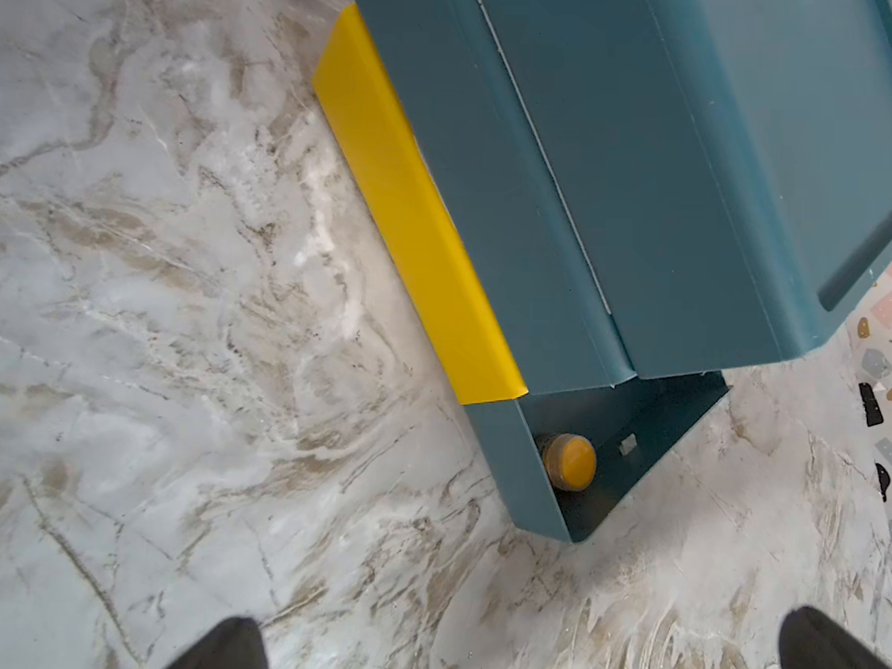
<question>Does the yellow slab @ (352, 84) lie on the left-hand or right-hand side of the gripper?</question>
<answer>left</answer>
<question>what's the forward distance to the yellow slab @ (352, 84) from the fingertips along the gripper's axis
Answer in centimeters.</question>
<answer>23.6 centimeters</answer>
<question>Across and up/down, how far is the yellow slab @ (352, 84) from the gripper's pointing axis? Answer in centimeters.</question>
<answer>left: 8.6 centimeters, up: 7.4 centimeters</answer>
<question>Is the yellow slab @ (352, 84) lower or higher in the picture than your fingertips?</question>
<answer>higher</answer>
